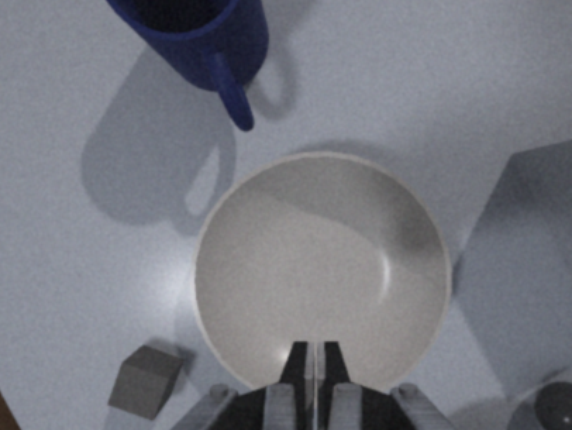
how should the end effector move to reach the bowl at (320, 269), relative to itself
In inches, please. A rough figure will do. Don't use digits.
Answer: right by zero inches; up by one inch; forward by five inches
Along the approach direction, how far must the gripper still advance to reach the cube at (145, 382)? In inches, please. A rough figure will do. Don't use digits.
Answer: four inches
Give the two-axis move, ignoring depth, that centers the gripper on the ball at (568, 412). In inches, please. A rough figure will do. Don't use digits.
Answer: right by six inches; down by three inches
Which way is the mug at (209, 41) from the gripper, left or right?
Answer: left
